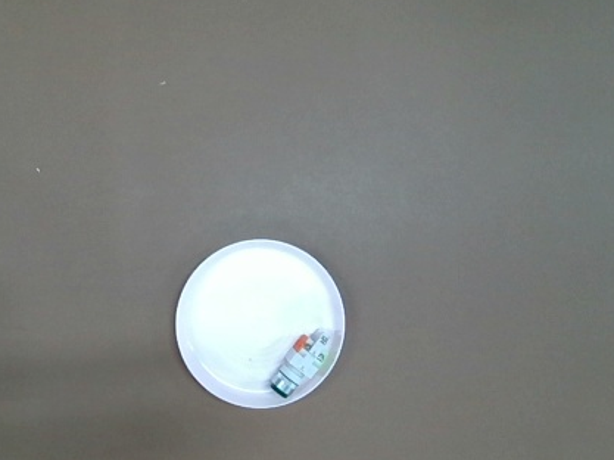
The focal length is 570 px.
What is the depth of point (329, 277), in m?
0.625
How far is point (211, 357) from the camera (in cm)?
63.5
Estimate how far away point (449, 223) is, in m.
0.637
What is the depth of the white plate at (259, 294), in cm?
62.8
